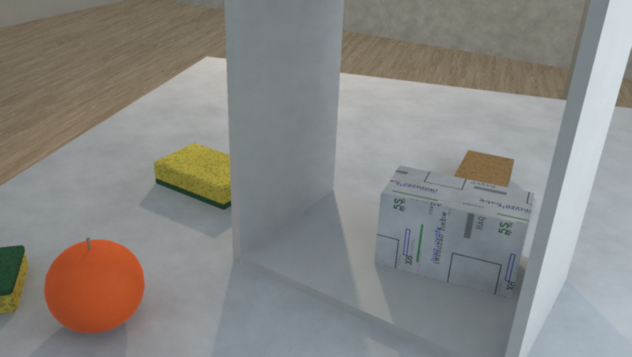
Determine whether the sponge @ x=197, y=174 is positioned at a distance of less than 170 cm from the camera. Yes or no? Yes.
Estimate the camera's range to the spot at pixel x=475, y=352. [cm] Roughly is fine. 47 cm.
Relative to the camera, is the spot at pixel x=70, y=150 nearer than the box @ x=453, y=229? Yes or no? No.
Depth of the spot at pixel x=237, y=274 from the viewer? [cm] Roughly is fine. 56 cm.
